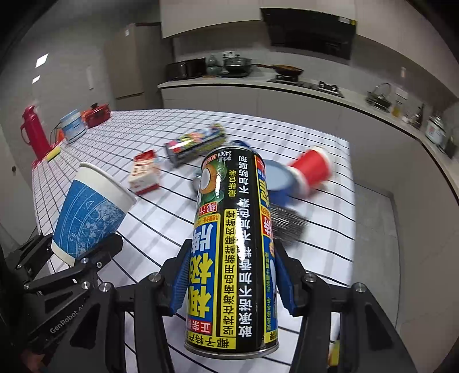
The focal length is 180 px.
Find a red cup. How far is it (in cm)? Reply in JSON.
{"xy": [311, 167], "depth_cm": 24.5}
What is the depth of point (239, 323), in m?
0.064
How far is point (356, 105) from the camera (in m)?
1.034
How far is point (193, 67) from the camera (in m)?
1.655
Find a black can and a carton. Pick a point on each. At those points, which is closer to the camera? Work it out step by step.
Black can: at (234, 252), depth ≈ 8.3 cm
Carton: at (145, 173), depth ≈ 28.1 cm
Depths: 8.3 < 28.1
Answer: black can
